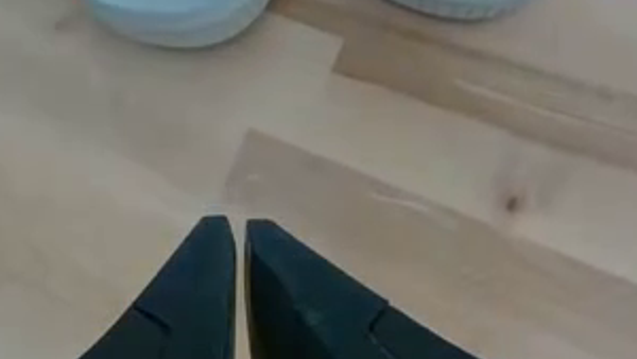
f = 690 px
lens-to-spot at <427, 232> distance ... 24.3cm
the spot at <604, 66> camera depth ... 25.4cm
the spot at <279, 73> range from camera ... 24.6cm
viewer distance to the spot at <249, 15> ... 24.3cm
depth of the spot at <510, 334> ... 24.4cm
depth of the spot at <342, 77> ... 24.7cm
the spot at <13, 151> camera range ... 24.8cm
